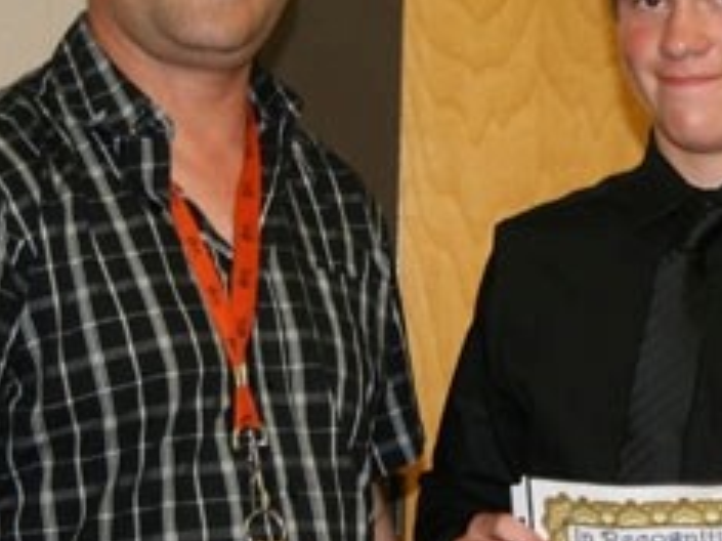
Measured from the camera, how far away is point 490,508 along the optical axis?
2.04m

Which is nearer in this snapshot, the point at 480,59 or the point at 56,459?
the point at 56,459

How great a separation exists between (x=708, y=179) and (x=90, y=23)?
2.07 ft

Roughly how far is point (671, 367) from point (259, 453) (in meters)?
0.39

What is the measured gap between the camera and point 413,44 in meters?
2.92

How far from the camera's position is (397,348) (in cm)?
224

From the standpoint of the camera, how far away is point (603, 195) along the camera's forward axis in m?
2.05

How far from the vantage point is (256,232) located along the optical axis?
2.06 m

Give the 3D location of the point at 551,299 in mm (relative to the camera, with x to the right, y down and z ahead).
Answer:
(182, 28, 2010)

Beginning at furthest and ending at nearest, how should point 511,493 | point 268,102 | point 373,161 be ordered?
point 373,161 > point 268,102 > point 511,493

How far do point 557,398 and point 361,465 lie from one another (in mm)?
263

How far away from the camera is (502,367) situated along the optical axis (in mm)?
2033

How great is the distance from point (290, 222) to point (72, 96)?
25 cm

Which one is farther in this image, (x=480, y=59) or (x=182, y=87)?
(x=480, y=59)

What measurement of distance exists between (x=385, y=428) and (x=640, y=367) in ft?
1.30

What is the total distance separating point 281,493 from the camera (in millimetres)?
1955

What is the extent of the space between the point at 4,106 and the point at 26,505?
38 centimetres

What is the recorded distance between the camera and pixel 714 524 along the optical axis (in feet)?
5.68

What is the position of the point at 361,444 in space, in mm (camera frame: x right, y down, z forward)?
(0, 174, 2120)

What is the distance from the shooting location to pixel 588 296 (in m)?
1.99

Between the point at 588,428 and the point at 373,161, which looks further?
the point at 373,161

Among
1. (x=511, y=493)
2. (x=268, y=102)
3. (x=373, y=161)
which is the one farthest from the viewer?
(x=373, y=161)

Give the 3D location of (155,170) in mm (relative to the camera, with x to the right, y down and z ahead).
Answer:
(-193, -94, 1999)
